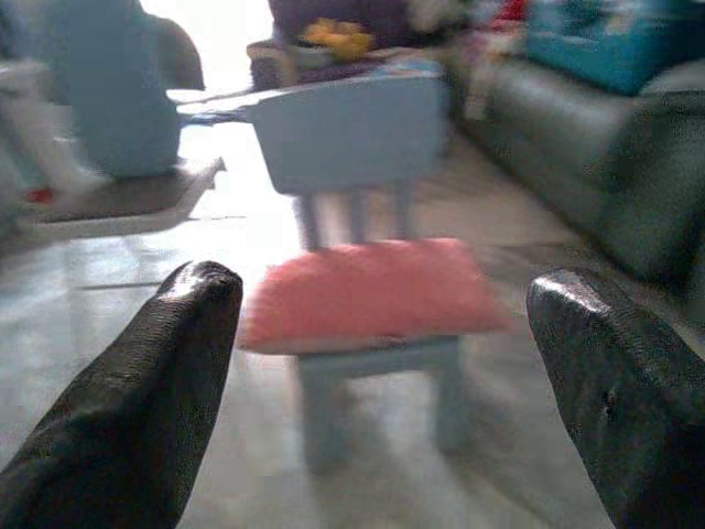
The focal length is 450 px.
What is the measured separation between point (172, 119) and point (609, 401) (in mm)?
1158

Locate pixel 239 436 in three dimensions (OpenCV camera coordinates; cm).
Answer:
(-24.7, 36.7, 94.9)

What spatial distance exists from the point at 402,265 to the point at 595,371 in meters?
0.740

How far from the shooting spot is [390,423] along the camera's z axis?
946 millimetres

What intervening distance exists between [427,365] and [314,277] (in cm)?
24.6

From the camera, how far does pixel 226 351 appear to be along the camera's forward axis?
9.5 cm

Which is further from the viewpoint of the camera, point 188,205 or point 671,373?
point 188,205

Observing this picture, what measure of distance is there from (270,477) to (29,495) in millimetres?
891

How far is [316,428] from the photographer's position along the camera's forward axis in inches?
32.56

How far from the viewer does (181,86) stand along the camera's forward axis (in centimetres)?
108.2

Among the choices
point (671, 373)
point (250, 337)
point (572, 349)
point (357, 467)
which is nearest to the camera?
point (671, 373)

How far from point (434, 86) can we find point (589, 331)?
80.5cm

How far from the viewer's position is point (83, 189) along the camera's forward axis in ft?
3.510

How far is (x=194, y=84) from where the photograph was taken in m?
1.083

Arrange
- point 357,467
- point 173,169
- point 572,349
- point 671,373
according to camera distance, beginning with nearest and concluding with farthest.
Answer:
1. point 671,373
2. point 572,349
3. point 357,467
4. point 173,169

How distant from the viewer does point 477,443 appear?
0.897 meters

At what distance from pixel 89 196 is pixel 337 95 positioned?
0.640 metres

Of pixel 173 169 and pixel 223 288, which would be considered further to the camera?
pixel 173 169

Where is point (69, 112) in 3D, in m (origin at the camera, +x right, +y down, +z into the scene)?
(-0.665, -0.349, 1.040)

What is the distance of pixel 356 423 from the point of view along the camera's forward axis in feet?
3.121

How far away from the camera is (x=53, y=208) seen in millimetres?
985

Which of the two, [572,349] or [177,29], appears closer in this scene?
[572,349]

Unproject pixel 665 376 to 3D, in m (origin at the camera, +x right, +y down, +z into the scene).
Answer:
(0.043, 0.016, 0.063)
